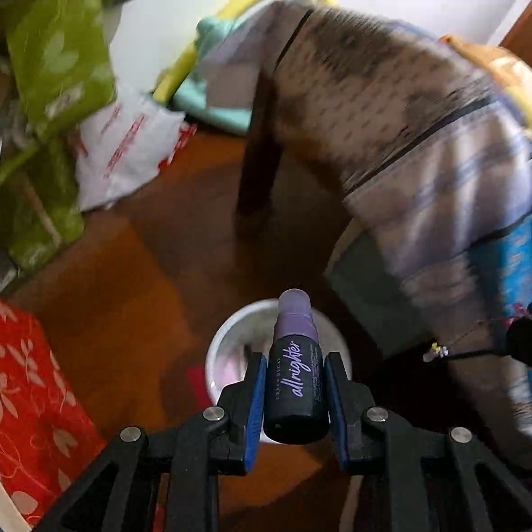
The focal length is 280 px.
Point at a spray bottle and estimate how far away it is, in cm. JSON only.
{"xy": [295, 385], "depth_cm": 10.0}
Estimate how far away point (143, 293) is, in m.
0.51
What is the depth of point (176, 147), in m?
0.62
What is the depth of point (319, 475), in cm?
47.3
